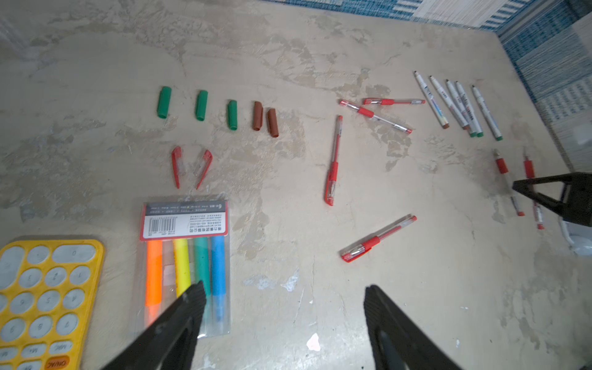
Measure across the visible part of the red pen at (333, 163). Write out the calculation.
Real size ≈ 14.6 cm
Edges: (328, 204), (339, 115)
Size in the image = √((339 - 328)² + (204 - 115)²) = 90 px
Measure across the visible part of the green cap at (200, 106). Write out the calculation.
Real size ≈ 4.4 cm
Edges: (199, 120), (203, 90)
Size in the image = √((203 - 199)² + (120 - 90)²) = 30 px
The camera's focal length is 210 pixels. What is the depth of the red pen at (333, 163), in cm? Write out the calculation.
Depth = focal length · real size / size in the image = 210 · 14.6 / 90 = 34.1 cm
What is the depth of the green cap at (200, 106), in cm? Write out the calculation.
Depth = focal length · real size / size in the image = 210 · 4.4 / 30 = 30.8 cm
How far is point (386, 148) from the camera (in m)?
0.363
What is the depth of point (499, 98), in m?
0.501
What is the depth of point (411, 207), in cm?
34.2
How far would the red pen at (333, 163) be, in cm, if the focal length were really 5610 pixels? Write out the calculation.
Depth = focal length · real size / size in the image = 5610 · 14.6 / 90 = 910.1 cm
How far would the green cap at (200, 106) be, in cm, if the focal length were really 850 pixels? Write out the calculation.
Depth = focal length · real size / size in the image = 850 · 4.4 / 30 = 124.7 cm
